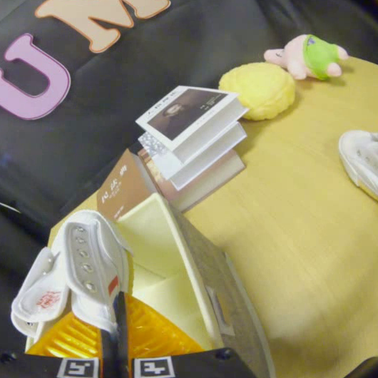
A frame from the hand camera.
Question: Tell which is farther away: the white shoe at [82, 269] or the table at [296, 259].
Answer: the table

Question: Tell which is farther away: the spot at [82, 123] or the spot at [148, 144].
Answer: the spot at [82, 123]

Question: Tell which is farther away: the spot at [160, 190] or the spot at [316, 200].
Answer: the spot at [160, 190]

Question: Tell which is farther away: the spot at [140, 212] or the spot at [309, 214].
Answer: the spot at [309, 214]

